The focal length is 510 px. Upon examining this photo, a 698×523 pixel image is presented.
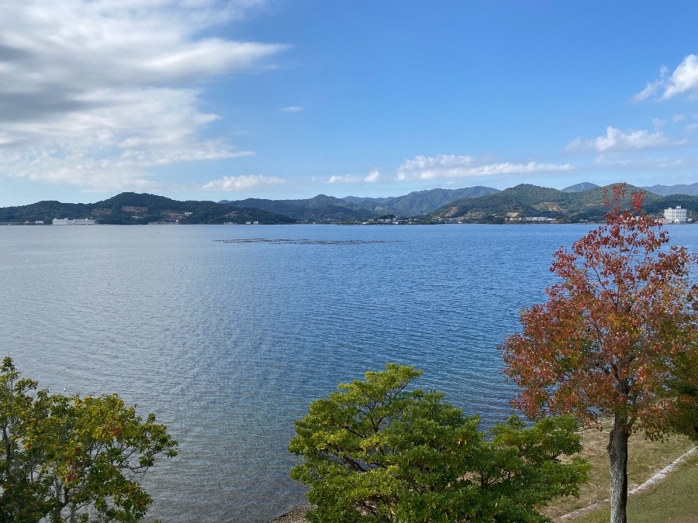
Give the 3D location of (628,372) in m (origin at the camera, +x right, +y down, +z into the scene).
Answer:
(9.48, 3.76, 17.19)

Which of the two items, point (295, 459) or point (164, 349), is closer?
point (295, 459)

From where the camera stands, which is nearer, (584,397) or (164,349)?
(584,397)

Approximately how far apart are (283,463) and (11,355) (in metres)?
39.0

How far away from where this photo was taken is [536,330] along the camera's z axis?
18.6 meters

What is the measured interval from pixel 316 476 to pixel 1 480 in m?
10.7

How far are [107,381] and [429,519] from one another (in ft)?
127

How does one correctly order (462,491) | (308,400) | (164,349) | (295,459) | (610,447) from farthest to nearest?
(164,349), (308,400), (295,459), (610,447), (462,491)

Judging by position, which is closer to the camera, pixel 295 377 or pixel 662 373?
pixel 662 373

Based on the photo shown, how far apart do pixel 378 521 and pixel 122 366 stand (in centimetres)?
4071

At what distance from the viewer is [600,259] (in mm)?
17906

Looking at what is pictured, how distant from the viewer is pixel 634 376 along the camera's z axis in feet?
56.9

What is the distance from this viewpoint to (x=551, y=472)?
59.0 feet

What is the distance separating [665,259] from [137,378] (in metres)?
43.8

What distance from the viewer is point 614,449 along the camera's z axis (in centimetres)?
1934

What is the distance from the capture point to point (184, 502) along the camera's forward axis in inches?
1119

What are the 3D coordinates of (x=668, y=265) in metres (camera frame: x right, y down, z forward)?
(10.75, 0.13, 17.08)

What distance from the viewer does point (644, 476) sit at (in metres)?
27.6

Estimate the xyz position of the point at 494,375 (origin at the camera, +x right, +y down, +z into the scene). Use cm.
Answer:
(1323, 1038, 4612)

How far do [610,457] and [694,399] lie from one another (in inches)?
149

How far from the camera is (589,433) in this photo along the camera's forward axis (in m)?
36.2

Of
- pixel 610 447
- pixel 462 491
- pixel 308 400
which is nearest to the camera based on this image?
pixel 462 491

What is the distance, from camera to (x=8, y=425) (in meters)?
19.5
